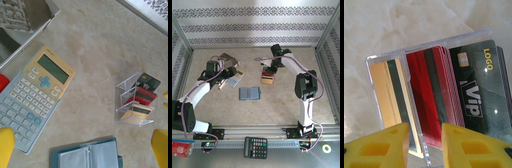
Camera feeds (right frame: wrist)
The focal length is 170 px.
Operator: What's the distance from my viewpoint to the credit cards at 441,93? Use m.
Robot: 0.128 m or so.
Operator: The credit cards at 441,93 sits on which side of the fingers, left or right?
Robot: Easy: right.
